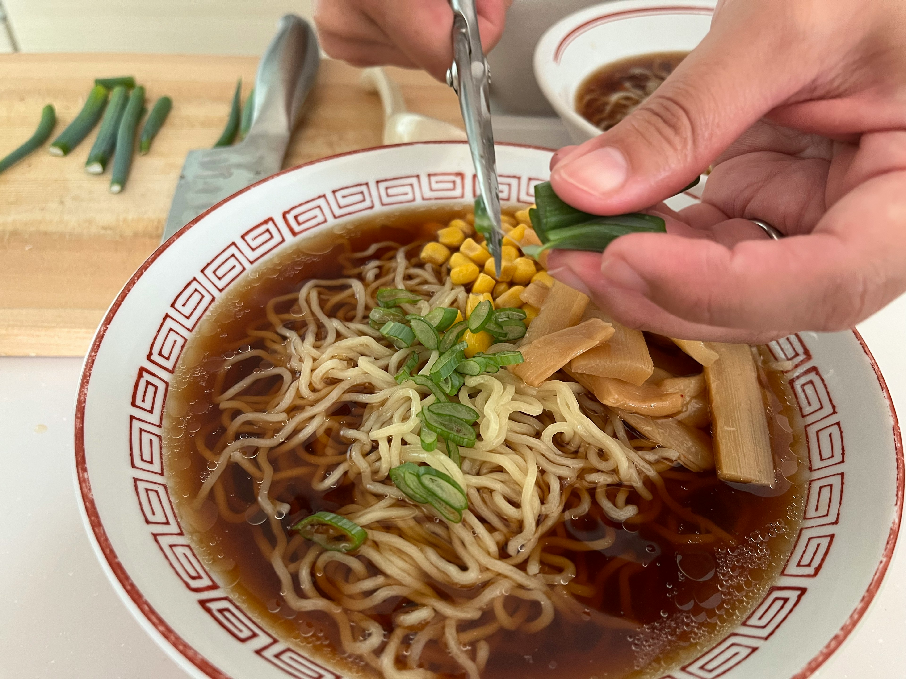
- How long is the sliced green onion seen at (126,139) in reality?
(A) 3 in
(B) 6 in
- A
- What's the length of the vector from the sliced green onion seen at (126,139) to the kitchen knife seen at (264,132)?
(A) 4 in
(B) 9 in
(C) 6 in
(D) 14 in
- A
